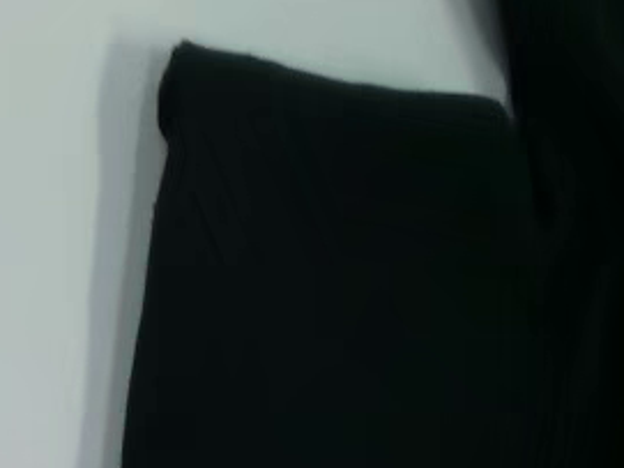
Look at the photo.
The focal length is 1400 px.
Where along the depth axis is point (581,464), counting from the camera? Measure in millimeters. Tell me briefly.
Point (581,464) lies at roughly 277 mm from the camera.
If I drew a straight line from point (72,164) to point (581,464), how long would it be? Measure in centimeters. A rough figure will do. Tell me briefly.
The direct distance between point (72,164) and point (581,464) works out to 11 cm.
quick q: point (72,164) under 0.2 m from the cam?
no
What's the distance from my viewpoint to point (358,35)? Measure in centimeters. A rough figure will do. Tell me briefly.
The z-distance from the camera to point (358,35) is 28 cm.
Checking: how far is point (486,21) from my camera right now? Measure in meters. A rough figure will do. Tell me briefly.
From the viewpoint of this photo, point (486,21) is 0.30 m away.
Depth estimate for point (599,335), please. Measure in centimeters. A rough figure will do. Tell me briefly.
The camera sees point (599,335) at a depth of 29 cm.
